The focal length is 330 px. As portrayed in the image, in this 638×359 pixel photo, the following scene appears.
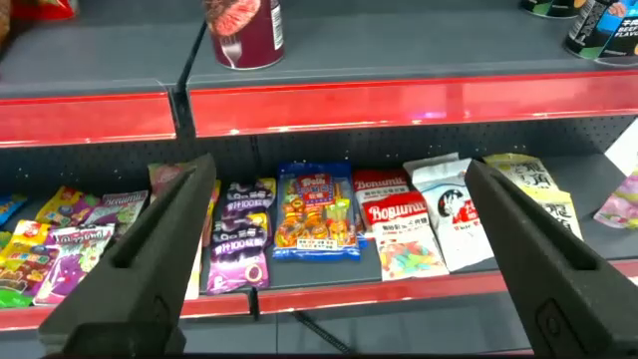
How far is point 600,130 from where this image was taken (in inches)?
29.83

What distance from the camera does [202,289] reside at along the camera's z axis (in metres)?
0.558

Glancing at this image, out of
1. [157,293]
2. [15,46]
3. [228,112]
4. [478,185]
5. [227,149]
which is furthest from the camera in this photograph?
[227,149]

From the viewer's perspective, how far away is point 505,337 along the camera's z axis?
89.8 cm

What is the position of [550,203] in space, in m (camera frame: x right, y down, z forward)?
(0.477, 0.036, 0.667)

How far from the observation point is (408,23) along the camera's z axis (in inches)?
14.10

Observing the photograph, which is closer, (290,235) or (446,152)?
(290,235)

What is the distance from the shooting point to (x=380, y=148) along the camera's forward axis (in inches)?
29.08

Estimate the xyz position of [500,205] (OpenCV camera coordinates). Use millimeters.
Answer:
(58, 6, 103)

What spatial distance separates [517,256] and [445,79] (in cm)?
21.7

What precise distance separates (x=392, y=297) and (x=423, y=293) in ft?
0.188

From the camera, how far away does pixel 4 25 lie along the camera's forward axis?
0.320m

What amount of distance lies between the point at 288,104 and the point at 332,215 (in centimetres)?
38.3

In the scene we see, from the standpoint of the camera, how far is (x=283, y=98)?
0.882 ft

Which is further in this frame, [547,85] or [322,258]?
[322,258]

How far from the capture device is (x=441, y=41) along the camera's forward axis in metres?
0.321

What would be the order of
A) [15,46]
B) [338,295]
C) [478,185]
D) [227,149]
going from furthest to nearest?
[227,149] > [338,295] > [15,46] > [478,185]

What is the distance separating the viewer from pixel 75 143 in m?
0.274

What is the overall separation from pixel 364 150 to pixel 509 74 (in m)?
0.463

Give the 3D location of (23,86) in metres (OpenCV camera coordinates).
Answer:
(-0.245, -0.083, 0.265)

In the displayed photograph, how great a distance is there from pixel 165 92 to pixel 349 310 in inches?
31.69

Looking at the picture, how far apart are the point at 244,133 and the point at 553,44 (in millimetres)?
314

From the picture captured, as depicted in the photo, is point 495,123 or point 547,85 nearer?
point 547,85
